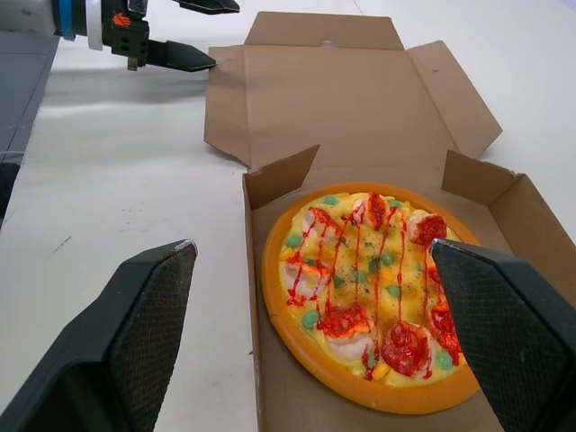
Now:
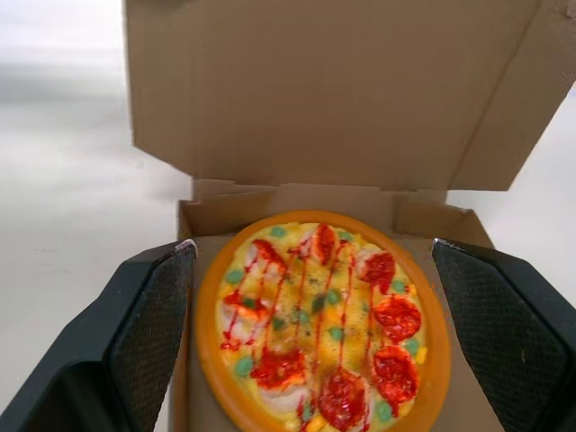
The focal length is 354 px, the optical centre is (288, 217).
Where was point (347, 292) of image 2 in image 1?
[401, 253]
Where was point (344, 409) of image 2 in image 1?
[407, 356]
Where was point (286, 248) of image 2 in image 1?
[340, 215]
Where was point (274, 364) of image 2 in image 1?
[338, 317]
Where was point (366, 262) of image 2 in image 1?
[418, 225]
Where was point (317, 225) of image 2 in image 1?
[367, 194]
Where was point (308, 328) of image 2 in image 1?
[366, 286]
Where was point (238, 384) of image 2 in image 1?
[306, 335]
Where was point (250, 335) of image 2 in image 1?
[314, 291]
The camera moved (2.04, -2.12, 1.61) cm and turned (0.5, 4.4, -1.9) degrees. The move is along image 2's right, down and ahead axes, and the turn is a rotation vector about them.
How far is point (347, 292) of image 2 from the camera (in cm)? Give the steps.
Match in image 1: (401, 253)
Lens distortion: small
Without the rotation = (401, 253) rotated by (-0.5, -4.4, 1.9) degrees = (371, 259)
Shift in y = 259 - 292 = -33 px
Pixels from centre = 259 - 217 = 42 px
Depth = (focal length * move down - pixels from centre * move ahead) / shift = (354 * (-2.12) - 42 * 1.61) / (-33) = (-750.48 - 67.62) / (-33) = -818.1 / (-33) = 24.8 cm
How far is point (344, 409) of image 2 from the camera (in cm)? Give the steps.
Match in image 1: (407, 356)
Lens distortion: small
Without the rotation = (407, 356) rotated by (-0.5, -4.4, 1.9) degrees = (373, 360)
Shift in y = 360 - 409 = -49 px
Pixels from centre = 360 - 217 = 143 px
Depth = (focal length * move down - pixels from centre * move ahead) / shift = (354 * (-2.12) - 143 * 1.61) / (-49) = (-750.48 - 230.23) / (-49) = -980.71 / (-49) = 20.0 cm
